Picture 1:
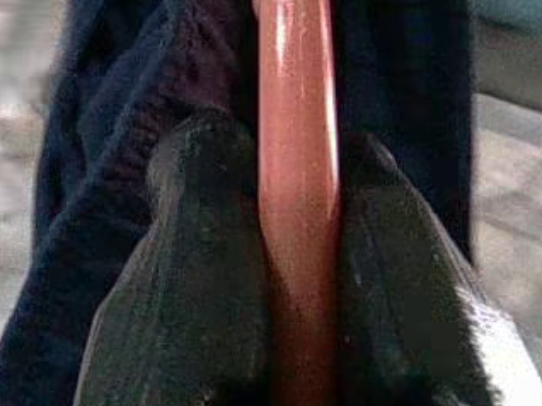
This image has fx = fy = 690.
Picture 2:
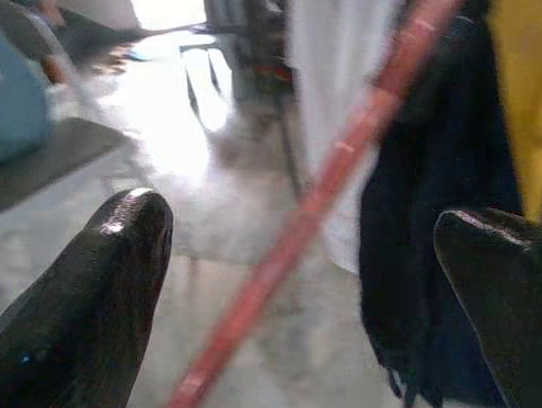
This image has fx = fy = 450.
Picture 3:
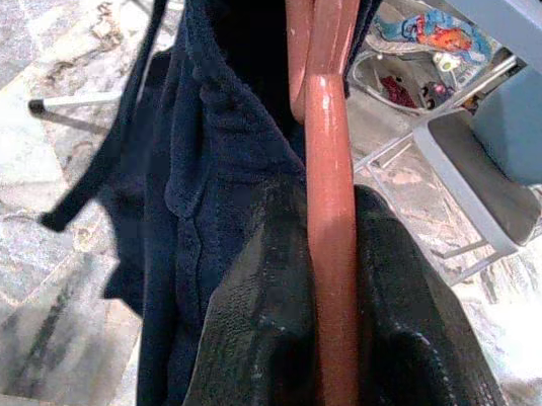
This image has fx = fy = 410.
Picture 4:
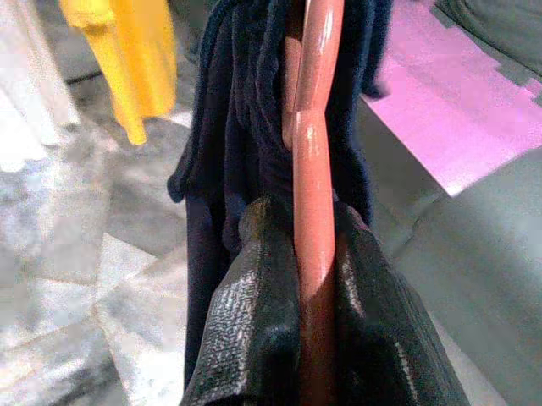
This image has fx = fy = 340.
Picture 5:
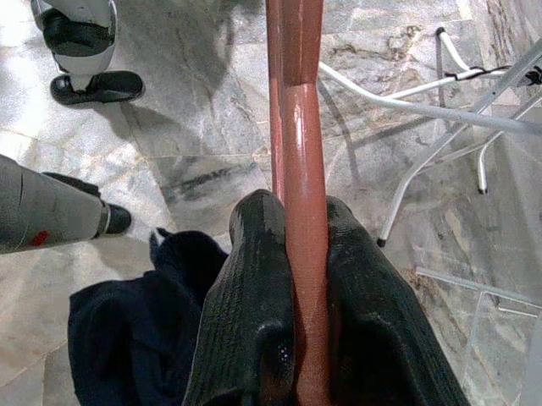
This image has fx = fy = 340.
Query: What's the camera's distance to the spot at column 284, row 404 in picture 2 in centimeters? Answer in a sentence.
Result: From where the picture was taken, the spot at column 284, row 404 in picture 2 is about 89.9 cm away.
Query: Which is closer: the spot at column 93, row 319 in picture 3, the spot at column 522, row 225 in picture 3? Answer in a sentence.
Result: Looking at the spot at column 93, row 319 in picture 3 and the spot at column 522, row 225 in picture 3, the camera sits closer to the spot at column 93, row 319 in picture 3.
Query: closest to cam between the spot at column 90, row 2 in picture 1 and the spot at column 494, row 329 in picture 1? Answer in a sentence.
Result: Checking the spot at column 90, row 2 in picture 1 against the spot at column 494, row 329 in picture 1, the one with less depth is the spot at column 494, row 329 in picture 1.
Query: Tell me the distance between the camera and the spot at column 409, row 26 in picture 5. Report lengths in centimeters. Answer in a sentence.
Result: The spot at column 409, row 26 in picture 5 lies at roughly 106.0 cm from the camera.
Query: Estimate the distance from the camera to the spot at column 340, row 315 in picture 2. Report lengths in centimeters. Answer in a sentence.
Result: The distance between the camera and the spot at column 340, row 315 in picture 2 comes out to 103.6 cm.
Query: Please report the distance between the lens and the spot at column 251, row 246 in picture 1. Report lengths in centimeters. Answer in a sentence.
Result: Relative to the camera, the spot at column 251, row 246 in picture 1 sits at a depth of 6.8 cm.
